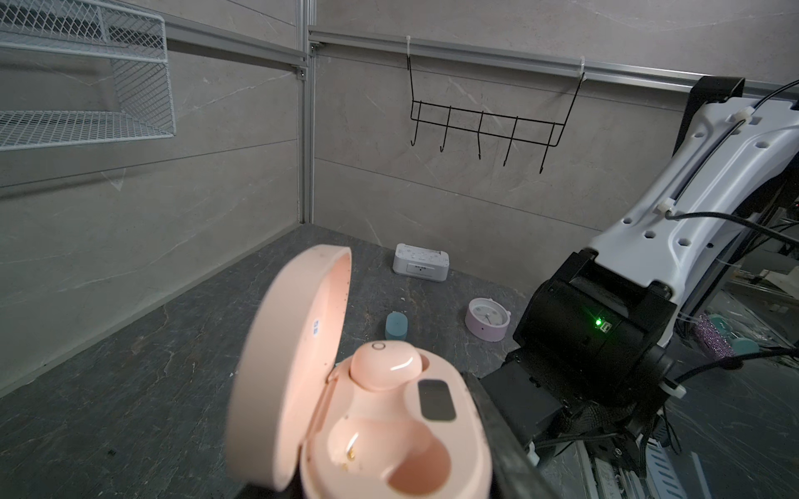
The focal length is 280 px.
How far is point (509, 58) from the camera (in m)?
0.596
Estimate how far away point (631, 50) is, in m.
0.550
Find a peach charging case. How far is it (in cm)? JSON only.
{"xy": [384, 440], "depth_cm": 6.4}
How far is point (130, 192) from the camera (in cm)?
44.8
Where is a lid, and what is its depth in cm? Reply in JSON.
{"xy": [287, 361], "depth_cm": 5.6}
